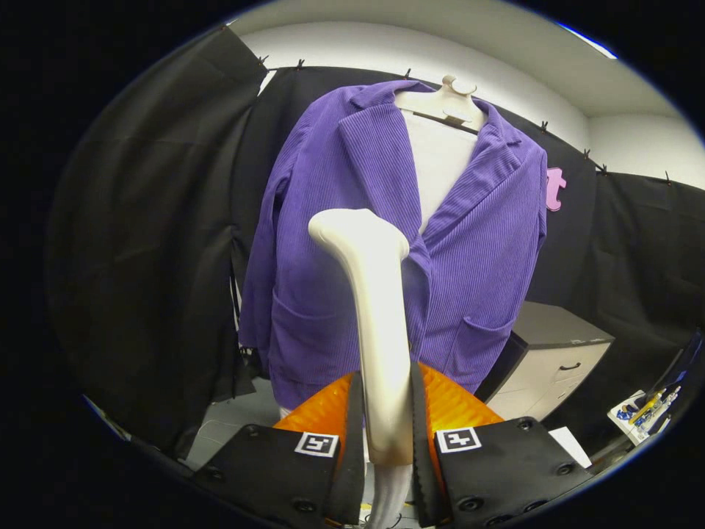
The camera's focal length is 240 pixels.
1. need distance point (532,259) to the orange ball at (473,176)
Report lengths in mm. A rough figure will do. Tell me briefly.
No orange ball in view, so I can't say.
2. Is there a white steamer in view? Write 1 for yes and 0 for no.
1
